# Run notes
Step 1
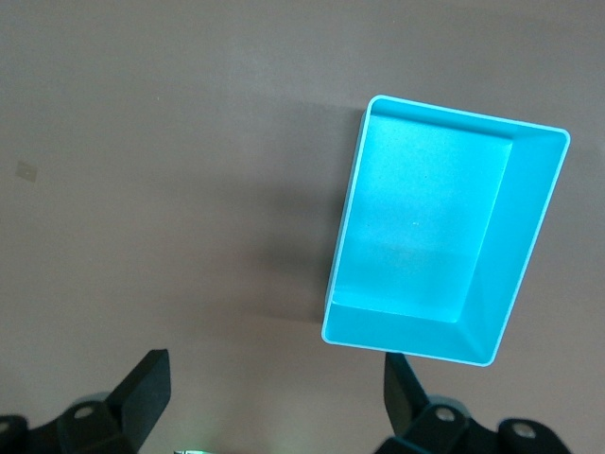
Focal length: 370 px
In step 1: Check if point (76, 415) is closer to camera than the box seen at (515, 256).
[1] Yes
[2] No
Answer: [1] Yes
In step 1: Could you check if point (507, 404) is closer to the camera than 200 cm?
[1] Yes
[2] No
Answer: [1] Yes
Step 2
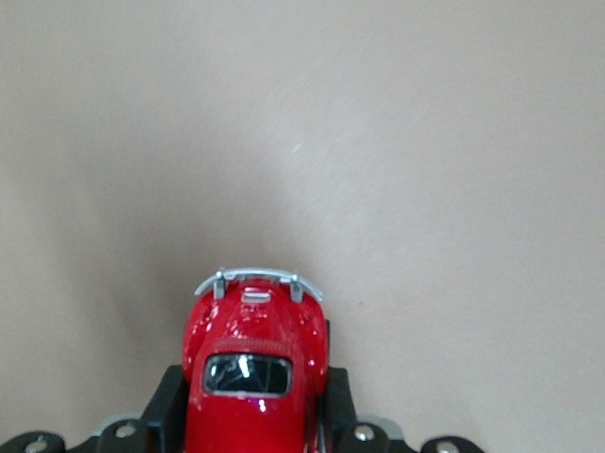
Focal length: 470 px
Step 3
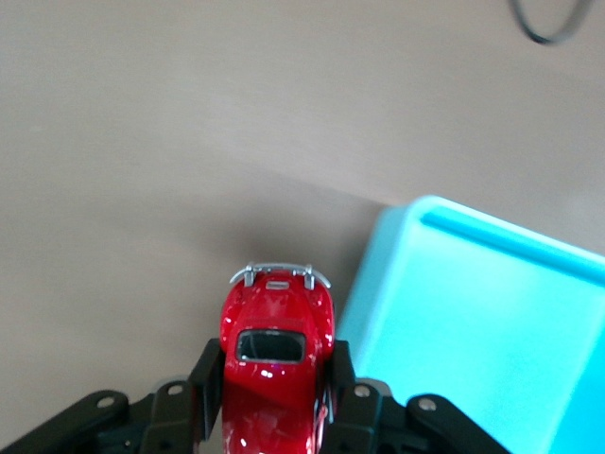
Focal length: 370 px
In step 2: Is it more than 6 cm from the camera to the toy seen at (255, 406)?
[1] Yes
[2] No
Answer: [1] Yes
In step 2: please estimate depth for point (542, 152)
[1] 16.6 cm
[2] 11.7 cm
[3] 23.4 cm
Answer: [3] 23.4 cm
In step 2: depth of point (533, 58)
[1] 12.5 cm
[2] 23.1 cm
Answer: [2] 23.1 cm
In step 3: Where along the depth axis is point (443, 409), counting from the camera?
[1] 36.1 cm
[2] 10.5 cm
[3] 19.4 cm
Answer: [2] 10.5 cm
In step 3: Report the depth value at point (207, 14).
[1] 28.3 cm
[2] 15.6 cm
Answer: [1] 28.3 cm
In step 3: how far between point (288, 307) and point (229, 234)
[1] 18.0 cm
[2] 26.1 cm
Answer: [1] 18.0 cm
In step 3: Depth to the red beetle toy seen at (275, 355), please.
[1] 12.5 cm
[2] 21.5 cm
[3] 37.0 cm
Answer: [1] 12.5 cm
